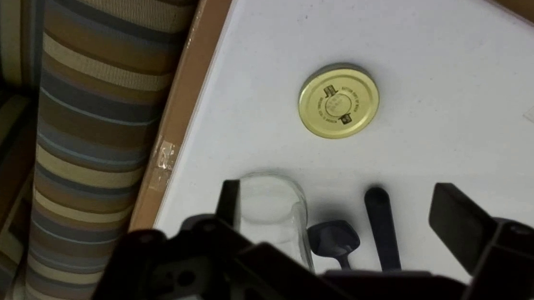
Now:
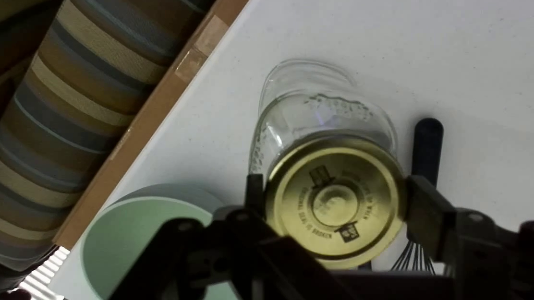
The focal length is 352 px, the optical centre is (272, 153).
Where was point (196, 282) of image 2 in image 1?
on the gripper
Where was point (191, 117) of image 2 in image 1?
[174, 228]
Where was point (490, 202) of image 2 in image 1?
hidden
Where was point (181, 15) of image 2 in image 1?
[136, 136]
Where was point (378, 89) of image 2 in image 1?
[323, 175]
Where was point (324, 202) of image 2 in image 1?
out of view
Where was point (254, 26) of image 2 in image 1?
[197, 158]
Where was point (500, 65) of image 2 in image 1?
[430, 133]
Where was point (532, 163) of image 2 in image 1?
[483, 194]
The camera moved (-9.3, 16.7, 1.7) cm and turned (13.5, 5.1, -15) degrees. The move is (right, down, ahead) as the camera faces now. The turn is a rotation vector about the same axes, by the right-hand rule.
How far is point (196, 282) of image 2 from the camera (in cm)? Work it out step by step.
Match in image 1: it moves with the camera, so can't triangulate
Depth ≈ 11.3 cm
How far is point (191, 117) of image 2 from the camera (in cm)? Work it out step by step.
Match in image 1: (174, 228)
Lens distortion: small
Corrected for the turn = (174, 228) rotated by (-13.5, -5.1, 15) degrees = (101, 288)
Shift in y = 288 - 117 = 171 px
Pixels from centre = 288 - 153 = 135 px
Depth = (focal length · move down - pixels from centre · move ahead) / shift = (352 · 16.7 - 135 · 1.7) / 171 = (5878.4 - 229.5) / 171 = 5648.9 / 171 = 33.0 cm
